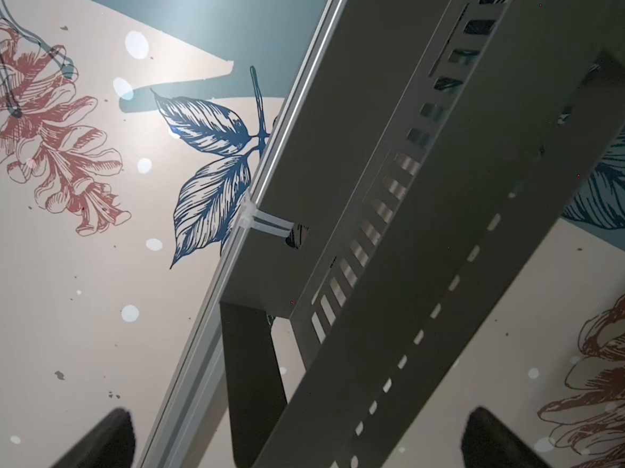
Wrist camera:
Operator: Pick the farther one: the spot at pixel column 622, row 437 or the spot at pixel column 302, row 1. Tell me briefly.
Robot: the spot at pixel column 622, row 437
Operator: Which one is less deep in the scene, the spot at pixel column 135, row 70 or the spot at pixel column 535, row 176? Tell me briefly.
Robot: I'd say the spot at pixel column 535, row 176.
Operator: What is the distance between the camera and the spot at pixel column 178, row 192? (in centimeters) Tell me briefly.
Robot: Close to 28.8 centimeters.
Operator: How far away from the viewer does the spot at pixel column 62, row 190 sit? (in centimeters) Tell me briefly.
Robot: Roughly 28.4 centimeters.
Operator: the depth at the spot at pixel column 372, row 320? (in centimeters) Tell me briefly.
Robot: Approximately 12.3 centimeters.
Operator: How long would a straight line from the spot at pixel column 135, row 70 to the spot at pixel column 178, row 192 be? (in centimeters) Tell me briefly.
Robot: About 9.0 centimeters apart.
Operator: What is the Euclidean distance between the spot at pixel column 535, row 176 and the spot at pixel column 302, row 1? (in centimeters) Tell me briefly.
Robot: Looks like 19.5 centimeters.
